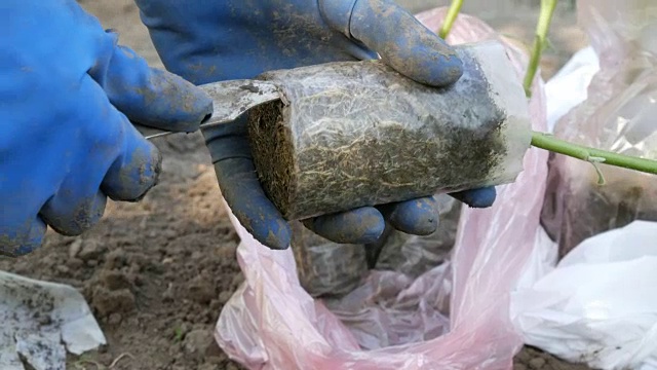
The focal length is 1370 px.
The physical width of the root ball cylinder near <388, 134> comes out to 7.0 cm.
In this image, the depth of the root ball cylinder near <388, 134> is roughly 68.4 cm.
